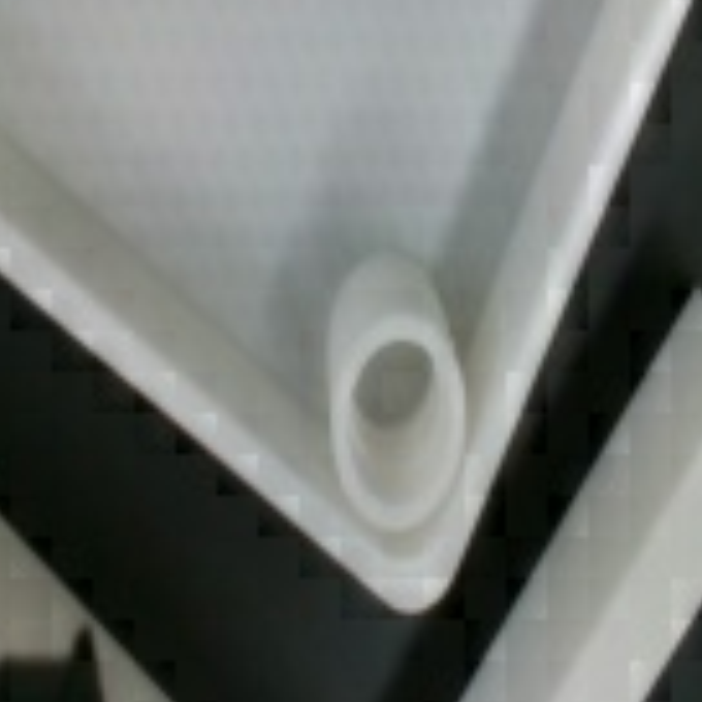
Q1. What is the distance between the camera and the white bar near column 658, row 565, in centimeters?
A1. Approximately 21.2 cm

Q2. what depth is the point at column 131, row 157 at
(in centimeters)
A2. Approximately 20.6 cm

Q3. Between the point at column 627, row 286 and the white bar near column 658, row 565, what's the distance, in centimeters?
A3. Approximately 4.4 cm

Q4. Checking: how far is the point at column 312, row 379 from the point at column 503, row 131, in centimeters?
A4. Approximately 6.4 cm

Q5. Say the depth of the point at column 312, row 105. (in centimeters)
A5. Approximately 20.7 cm

